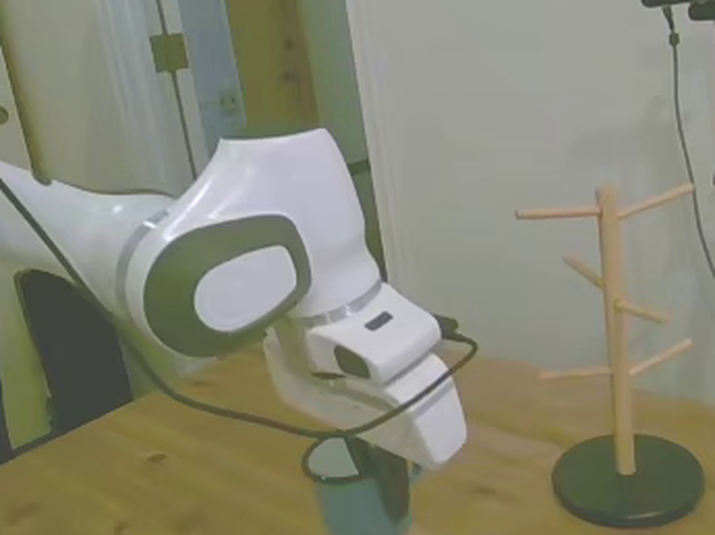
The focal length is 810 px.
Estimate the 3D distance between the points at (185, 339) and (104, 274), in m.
0.092
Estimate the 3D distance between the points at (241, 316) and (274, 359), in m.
0.184
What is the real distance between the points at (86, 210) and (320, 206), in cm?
16.8
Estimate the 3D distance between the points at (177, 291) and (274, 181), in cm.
9.5
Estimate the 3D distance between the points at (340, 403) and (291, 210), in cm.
17.8
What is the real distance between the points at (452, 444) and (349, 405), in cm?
9.5
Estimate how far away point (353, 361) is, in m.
0.559
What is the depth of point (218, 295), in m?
0.498
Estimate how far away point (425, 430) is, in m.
0.557
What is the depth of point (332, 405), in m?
0.644
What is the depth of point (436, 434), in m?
0.563
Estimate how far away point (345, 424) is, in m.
0.643
